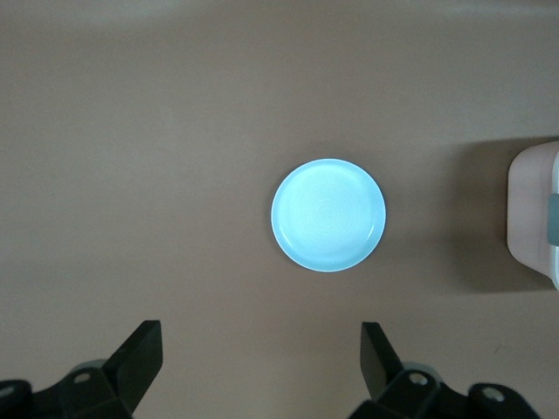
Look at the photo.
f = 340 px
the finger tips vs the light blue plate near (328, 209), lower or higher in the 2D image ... Lower.
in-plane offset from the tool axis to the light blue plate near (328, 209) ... Right 9 cm, then up 3 cm.
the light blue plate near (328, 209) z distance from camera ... 56 cm.
